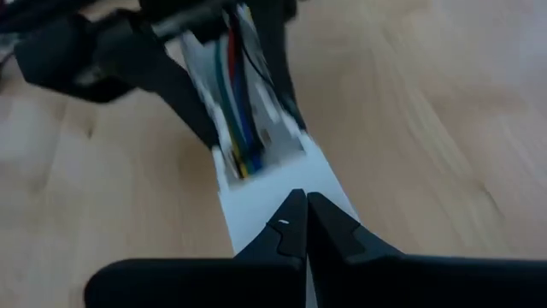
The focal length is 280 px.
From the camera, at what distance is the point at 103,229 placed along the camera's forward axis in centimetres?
17.2

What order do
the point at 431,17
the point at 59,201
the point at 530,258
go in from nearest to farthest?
the point at 530,258 → the point at 431,17 → the point at 59,201

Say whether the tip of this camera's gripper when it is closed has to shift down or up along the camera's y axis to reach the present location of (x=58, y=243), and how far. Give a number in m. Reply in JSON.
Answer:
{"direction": "down", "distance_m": 0.039}

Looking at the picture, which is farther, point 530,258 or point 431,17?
point 431,17

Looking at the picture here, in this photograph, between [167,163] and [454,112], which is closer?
[454,112]

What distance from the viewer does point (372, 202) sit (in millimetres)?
136

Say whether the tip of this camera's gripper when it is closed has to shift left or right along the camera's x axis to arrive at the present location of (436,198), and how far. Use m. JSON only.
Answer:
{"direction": "right", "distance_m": 0.064}

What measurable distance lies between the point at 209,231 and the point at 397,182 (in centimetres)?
10.1

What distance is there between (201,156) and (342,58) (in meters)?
0.104

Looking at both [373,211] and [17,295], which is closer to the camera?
[373,211]

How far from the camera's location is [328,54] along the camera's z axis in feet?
0.567

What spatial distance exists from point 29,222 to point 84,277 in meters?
0.068

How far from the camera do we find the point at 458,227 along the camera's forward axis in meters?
0.122

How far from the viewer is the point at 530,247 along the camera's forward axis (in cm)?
11.3

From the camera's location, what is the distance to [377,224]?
0.431 feet

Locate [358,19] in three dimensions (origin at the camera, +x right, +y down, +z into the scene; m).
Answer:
(0.053, -0.086, 0.176)

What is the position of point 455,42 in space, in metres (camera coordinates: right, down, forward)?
(0.100, -0.062, 0.153)

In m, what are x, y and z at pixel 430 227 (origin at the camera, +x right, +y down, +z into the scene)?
(0.070, 0.033, 0.125)

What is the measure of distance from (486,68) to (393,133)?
59 millimetres

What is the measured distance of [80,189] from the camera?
188 millimetres

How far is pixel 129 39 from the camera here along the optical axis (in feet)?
0.387

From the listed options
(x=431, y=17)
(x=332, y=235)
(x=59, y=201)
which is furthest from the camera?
(x=59, y=201)

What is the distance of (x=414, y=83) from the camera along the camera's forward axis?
151mm

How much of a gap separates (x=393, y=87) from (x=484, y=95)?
0.043m

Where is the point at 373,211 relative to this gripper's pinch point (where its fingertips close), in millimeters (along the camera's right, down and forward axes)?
(37, 9, 25)

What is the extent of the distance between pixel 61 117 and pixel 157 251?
0.149m

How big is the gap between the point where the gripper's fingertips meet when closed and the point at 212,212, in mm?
67
